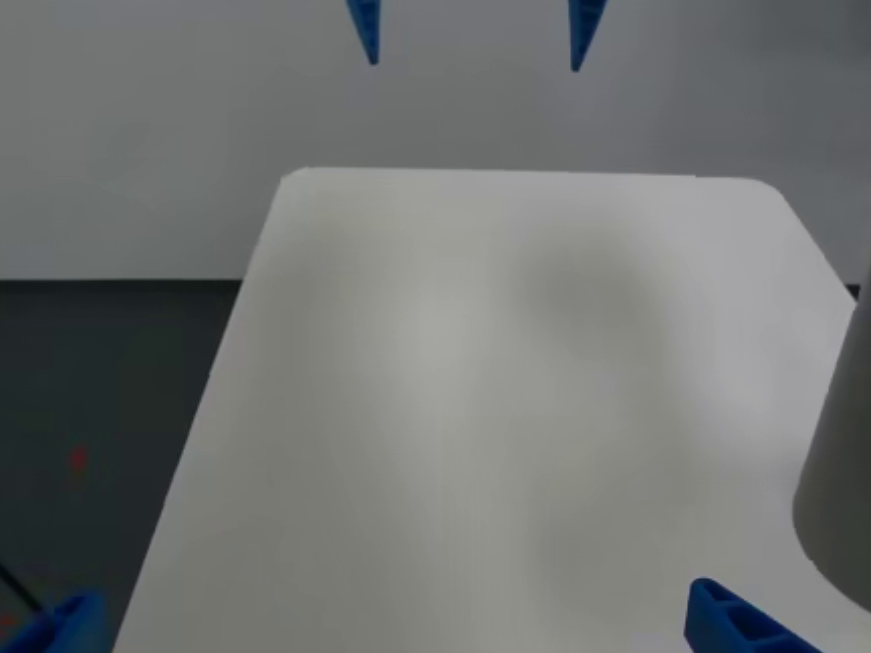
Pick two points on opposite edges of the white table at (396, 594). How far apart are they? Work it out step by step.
True span ≈ 46.1 cm
Opposite edges: (136, 594), (853, 594)
Span in pixels = 853 - 136 = 717 px
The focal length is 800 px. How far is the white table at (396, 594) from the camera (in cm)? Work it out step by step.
Distance = focal length · true span / span in pixels = 800 · 46.1 / 717 = 51.4 cm
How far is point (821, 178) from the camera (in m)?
1.900
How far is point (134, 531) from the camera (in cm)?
149.4
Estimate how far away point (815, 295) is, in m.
0.777
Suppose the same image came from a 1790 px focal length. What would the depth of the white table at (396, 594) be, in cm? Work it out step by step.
Distance = focal length · true span / span in pixels = 1790 · 46.1 / 717 = 115.1 cm
